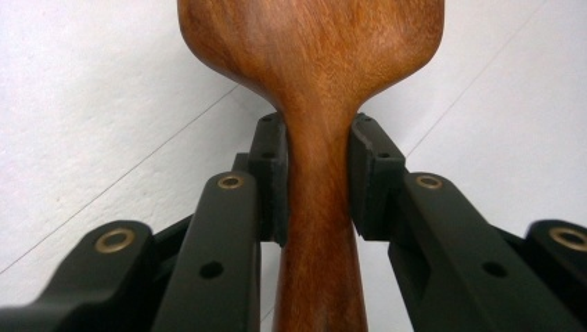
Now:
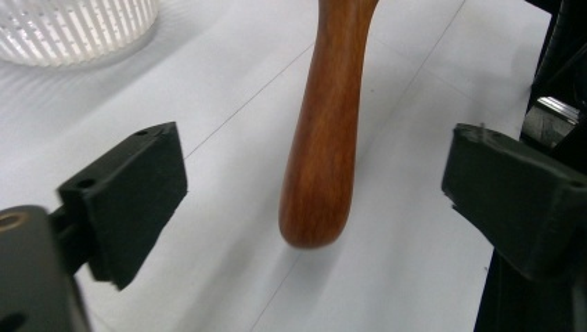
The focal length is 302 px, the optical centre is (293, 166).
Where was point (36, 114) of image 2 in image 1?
out of view
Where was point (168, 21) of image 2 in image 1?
out of view
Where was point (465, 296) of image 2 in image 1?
out of view
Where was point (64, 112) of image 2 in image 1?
out of view
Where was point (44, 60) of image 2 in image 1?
out of view
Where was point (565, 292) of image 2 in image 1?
on the gripper
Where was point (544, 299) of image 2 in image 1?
on the gripper
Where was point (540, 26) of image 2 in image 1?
out of view
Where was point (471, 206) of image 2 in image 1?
on the gripper
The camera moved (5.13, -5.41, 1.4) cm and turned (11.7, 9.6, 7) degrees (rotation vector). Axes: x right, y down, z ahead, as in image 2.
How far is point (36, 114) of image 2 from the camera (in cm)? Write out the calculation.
Same point in image 1: out of view, so can't triangulate
Estimated depth: about 18.1 cm
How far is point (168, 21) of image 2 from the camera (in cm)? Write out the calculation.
Same point in image 1: out of view, so can't triangulate
Estimated depth: about 24.3 cm
